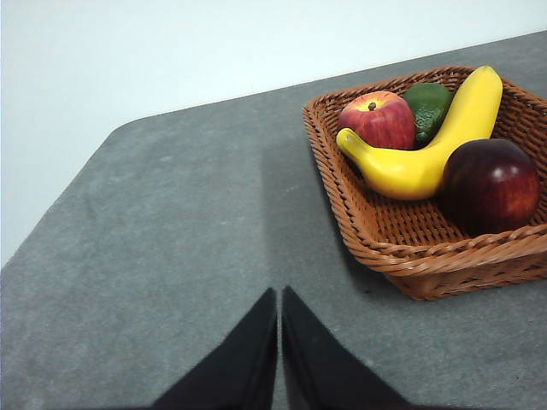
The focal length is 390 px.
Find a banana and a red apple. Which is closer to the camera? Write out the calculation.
Banana: pixel (399, 174), depth ≈ 29.5 cm
Red apple: pixel (380, 117), depth ≈ 33.1 cm
Depths: 29.5 < 33.1
Answer: banana
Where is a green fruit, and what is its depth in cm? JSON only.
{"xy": [428, 98], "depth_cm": 37.5}
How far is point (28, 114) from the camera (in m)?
0.695
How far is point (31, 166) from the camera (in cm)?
74.8
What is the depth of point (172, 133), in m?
0.628
